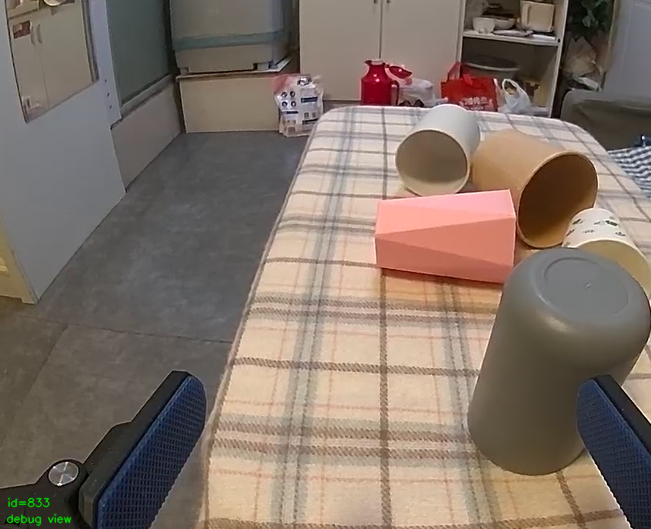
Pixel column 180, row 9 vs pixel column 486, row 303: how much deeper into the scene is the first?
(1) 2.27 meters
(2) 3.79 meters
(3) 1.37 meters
3
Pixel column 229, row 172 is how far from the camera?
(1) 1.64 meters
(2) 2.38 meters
1
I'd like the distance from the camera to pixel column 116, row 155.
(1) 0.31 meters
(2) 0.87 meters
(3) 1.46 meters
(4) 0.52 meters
3
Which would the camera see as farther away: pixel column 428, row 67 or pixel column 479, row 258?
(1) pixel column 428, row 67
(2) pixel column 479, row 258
1
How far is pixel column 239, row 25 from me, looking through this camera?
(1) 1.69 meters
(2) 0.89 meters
1
